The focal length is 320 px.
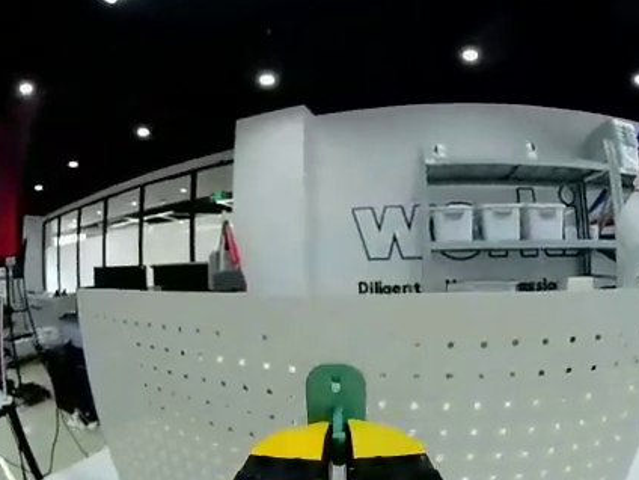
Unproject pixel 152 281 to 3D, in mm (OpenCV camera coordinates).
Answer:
(-2106, 473, 3605)

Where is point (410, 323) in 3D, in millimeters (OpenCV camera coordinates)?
(67, 61, 223)

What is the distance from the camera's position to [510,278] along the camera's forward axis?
2.18 metres

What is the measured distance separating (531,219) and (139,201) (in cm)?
472.1

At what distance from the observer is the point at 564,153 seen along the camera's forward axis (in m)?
2.16

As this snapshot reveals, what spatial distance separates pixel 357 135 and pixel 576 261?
2204 mm

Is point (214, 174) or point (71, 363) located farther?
point (214, 174)

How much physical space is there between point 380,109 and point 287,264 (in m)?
1.63

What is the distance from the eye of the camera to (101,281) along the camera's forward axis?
230.2 centimetres

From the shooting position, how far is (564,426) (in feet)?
0.56

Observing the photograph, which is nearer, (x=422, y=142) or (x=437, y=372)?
(x=437, y=372)

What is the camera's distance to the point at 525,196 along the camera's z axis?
7.396 ft

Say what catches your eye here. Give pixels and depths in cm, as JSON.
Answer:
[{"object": "green hook", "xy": [336, 394], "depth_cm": 11.7}, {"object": "white perforated plate", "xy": [454, 384], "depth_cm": 20.8}]

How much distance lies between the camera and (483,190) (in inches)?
92.96

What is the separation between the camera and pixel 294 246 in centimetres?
255.2

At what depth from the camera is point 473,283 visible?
2212 mm

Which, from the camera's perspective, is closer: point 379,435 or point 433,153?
point 379,435

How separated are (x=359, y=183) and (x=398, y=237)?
57.5cm
